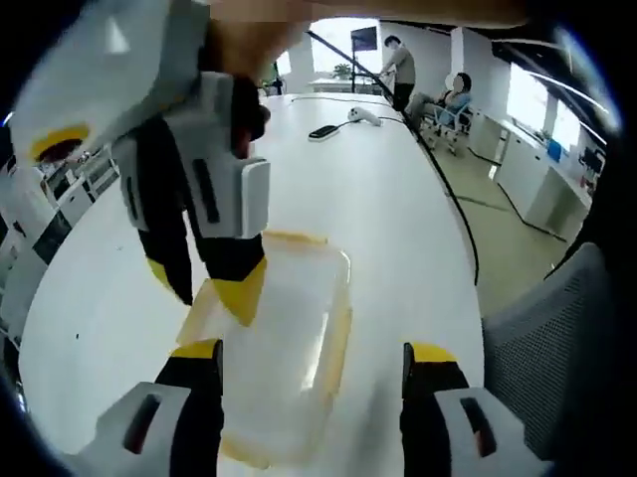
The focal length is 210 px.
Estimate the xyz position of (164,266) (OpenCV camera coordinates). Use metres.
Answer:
(-0.098, 0.013, 0.111)

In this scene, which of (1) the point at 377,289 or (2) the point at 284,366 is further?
(1) the point at 377,289

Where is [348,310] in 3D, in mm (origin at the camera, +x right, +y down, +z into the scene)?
(35, 67, 210)

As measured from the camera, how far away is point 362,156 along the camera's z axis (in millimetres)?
446

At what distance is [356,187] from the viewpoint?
35.9 centimetres

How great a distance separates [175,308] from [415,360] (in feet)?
0.852

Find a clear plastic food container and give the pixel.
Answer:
(284, 348)

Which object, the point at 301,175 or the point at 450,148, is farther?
the point at 450,148

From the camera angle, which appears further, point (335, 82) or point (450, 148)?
point (335, 82)

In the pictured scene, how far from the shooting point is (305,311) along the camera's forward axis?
0.212 m

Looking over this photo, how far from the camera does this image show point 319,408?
0.145 meters

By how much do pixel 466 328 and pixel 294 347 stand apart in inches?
7.56

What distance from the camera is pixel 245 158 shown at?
0.239 feet

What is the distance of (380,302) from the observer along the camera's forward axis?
0.214 metres

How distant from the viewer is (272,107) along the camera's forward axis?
0.931m

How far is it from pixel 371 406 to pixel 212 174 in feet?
0.675

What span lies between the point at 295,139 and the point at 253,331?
514 mm

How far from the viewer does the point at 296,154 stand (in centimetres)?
46.4

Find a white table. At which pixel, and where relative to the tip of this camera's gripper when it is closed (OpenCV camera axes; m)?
(388, 209), offset (0.118, -0.109, 0.192)
